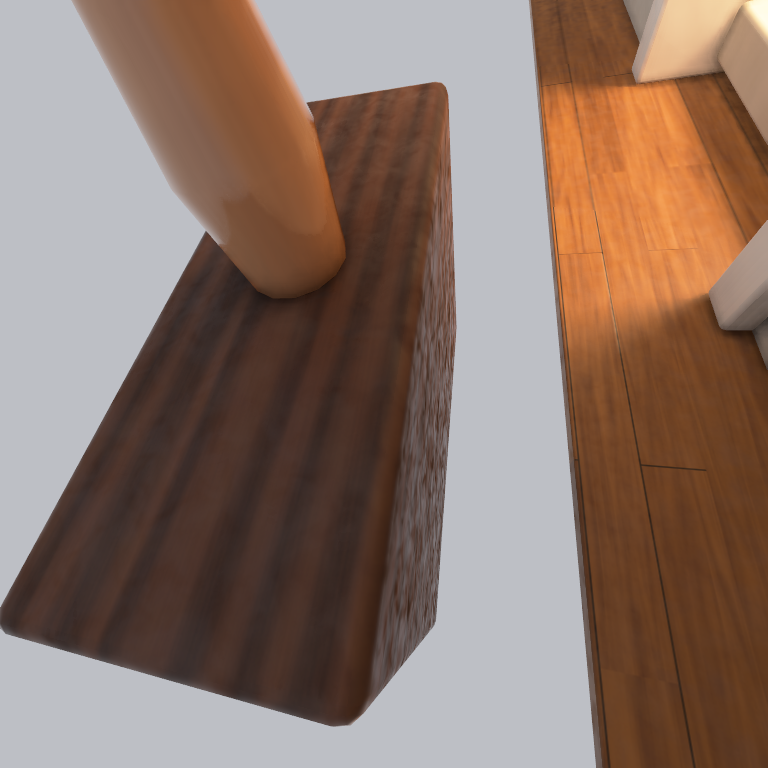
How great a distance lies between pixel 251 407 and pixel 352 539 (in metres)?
0.155

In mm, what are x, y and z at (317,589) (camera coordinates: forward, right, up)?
(254, -47, -144)

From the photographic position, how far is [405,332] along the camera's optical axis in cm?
35.2

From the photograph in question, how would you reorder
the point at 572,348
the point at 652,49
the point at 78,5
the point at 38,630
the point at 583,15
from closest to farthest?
the point at 78,5 → the point at 38,630 → the point at 572,348 → the point at 652,49 → the point at 583,15

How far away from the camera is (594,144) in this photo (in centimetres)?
142.2

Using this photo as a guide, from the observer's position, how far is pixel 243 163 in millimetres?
271

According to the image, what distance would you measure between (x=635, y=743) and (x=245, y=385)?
0.894m

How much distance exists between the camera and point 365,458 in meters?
0.293

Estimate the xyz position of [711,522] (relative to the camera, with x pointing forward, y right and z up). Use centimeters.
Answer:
(76.4, 69.0, -29.2)

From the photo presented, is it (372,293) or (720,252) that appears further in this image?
(720,252)

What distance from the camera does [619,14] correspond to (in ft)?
6.161

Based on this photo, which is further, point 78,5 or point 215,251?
point 215,251

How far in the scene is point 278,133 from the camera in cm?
27.2

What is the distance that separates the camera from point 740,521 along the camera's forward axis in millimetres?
755

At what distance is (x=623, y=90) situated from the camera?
61.22 inches

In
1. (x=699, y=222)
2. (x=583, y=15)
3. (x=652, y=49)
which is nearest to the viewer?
(x=699, y=222)

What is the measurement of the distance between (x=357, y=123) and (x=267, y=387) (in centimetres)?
46.0

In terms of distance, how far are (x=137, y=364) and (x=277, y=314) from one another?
0.537ft

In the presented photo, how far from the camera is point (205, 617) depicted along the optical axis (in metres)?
0.259

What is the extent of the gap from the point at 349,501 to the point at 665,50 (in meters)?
2.163

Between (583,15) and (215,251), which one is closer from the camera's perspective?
(215,251)

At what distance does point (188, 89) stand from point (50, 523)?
0.368 m

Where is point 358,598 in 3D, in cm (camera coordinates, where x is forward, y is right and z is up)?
(24.8, -1.7, -14.7)
